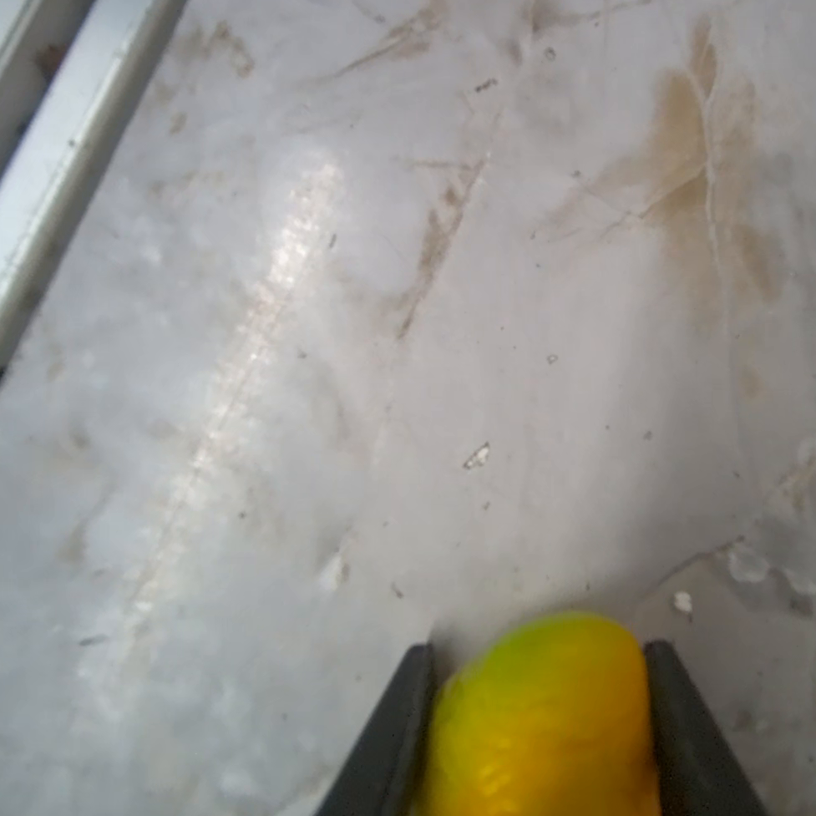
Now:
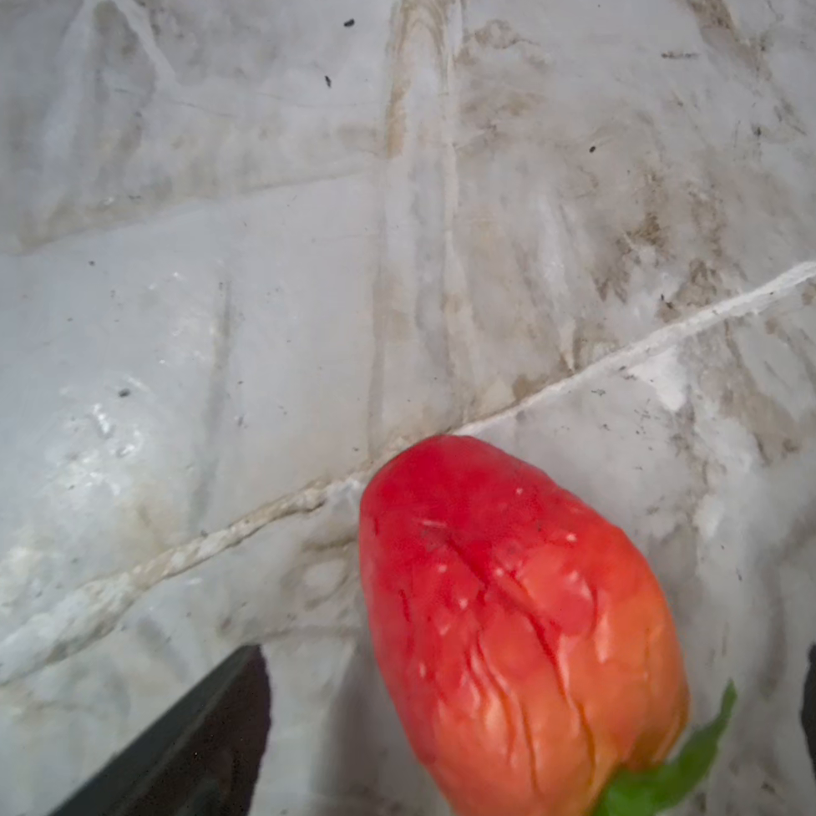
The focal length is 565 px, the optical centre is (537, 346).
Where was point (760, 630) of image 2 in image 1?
out of view
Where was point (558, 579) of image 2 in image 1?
out of view
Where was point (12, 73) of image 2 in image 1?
out of view
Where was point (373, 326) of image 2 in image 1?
out of view
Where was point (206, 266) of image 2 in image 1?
out of view
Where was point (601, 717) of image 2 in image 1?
out of view
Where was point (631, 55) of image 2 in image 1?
out of view
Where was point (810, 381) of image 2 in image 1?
out of view
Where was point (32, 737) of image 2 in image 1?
out of view
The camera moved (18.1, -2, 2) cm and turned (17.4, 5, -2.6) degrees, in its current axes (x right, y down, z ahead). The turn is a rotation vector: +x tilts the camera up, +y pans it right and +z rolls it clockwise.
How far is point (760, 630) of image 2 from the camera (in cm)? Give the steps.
In image 1: out of view, so can't triangulate
Estimated depth ≈ 14.5 cm
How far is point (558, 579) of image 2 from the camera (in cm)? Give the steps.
In image 1: out of view, so can't triangulate
Estimated depth ≈ 9.4 cm
